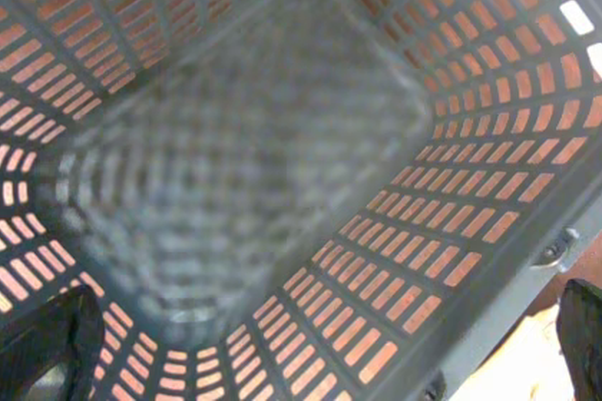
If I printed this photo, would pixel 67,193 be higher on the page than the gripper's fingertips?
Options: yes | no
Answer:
yes
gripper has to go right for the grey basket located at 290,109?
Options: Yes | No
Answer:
No
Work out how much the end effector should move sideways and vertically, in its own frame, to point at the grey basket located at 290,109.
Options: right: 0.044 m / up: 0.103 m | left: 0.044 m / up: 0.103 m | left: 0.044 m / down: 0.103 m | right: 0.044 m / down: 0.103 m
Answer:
left: 0.044 m / down: 0.103 m
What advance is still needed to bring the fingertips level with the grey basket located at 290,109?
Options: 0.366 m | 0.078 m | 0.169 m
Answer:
0.366 m
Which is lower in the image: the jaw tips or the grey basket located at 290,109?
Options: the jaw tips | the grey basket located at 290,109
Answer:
the jaw tips
